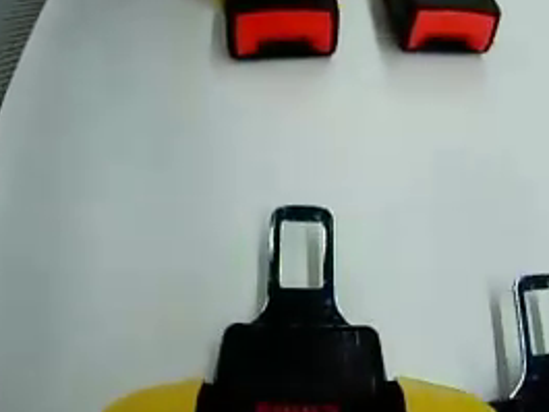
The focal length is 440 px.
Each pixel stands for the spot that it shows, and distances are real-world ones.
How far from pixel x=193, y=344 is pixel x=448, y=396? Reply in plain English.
I get 8.6 centimeters.

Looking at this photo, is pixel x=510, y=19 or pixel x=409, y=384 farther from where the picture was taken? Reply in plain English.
I think pixel x=510, y=19.

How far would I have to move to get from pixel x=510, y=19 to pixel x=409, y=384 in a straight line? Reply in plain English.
The distance is about 23.2 centimeters.

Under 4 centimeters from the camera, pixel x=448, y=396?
no

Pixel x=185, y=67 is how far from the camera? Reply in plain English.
About 20.5 centimeters from the camera.

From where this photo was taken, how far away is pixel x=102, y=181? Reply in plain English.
Roughly 17.5 centimeters from the viewpoint.

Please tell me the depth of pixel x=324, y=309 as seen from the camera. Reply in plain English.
The camera is 14.4 centimeters from pixel x=324, y=309.

